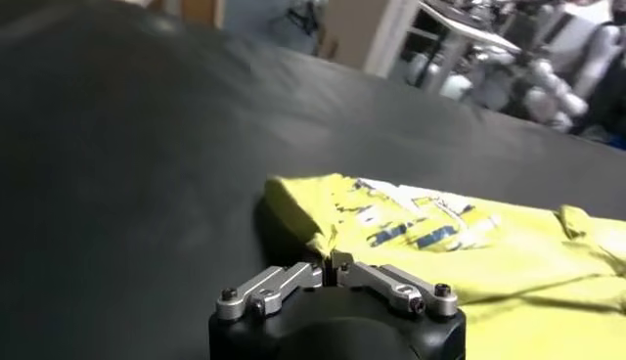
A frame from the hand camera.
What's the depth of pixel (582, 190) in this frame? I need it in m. 0.559
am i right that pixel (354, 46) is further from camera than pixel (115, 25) yep
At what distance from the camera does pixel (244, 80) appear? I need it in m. 0.416
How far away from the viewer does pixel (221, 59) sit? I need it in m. 0.435
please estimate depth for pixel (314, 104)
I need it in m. 0.437
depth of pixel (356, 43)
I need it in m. 1.309
